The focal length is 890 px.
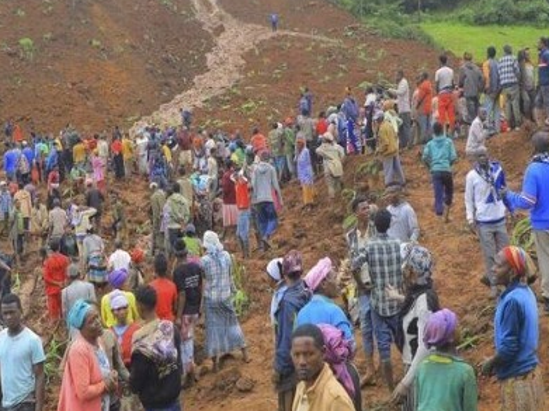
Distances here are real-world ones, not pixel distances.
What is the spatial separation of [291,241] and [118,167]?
25.4ft

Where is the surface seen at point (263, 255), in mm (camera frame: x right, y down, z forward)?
(-193, 849, 14986)

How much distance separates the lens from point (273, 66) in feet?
122

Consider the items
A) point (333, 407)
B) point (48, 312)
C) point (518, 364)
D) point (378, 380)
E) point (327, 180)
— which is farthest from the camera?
point (327, 180)

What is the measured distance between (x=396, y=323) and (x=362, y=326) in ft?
1.90

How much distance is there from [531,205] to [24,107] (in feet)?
84.1

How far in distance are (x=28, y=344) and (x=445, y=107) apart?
39.3 feet

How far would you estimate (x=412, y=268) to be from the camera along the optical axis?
734 centimetres

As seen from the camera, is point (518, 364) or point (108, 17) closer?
point (518, 364)

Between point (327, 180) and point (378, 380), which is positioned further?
point (327, 180)

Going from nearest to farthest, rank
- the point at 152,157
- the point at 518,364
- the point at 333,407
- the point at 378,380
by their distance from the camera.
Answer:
1. the point at 333,407
2. the point at 518,364
3. the point at 378,380
4. the point at 152,157

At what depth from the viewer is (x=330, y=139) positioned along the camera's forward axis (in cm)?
1673

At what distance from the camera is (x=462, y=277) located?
11478 mm

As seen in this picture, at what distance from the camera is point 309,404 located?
4.54 m

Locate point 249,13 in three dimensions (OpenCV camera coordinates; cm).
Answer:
(-129, -971, 4488)

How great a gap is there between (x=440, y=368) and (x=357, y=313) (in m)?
4.63

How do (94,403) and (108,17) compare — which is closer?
(94,403)

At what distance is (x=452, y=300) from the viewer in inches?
420

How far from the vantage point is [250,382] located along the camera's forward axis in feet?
31.2

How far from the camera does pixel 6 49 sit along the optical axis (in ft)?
113

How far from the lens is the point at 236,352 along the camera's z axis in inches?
403

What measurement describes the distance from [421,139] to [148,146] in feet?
22.6

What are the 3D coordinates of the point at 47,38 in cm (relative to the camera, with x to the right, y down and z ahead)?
(-934, -686, 3611)
